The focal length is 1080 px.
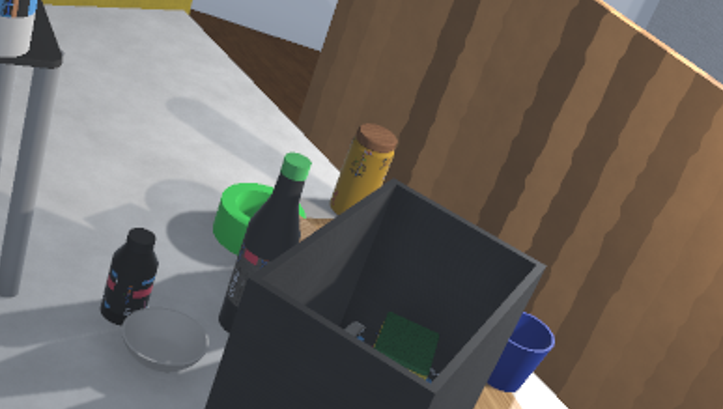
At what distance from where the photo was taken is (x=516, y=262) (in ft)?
3.84

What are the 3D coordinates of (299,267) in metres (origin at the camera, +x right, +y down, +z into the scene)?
(-0.060, 0.063, 1.060)

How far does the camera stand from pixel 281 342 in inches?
38.59

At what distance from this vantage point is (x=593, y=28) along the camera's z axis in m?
1.70

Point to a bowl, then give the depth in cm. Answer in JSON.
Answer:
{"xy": [165, 338], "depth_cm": 120.0}

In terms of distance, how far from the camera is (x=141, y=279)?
46.15 inches

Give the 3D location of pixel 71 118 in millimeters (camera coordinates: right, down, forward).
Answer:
(-407, -120, 1538)

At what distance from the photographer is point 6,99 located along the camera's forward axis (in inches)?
49.23

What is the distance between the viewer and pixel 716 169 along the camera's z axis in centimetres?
154.9

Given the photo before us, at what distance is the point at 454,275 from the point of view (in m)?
1.21

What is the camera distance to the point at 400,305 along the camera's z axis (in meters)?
1.26

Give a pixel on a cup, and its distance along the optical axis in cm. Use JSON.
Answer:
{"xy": [518, 357], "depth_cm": 128.4}
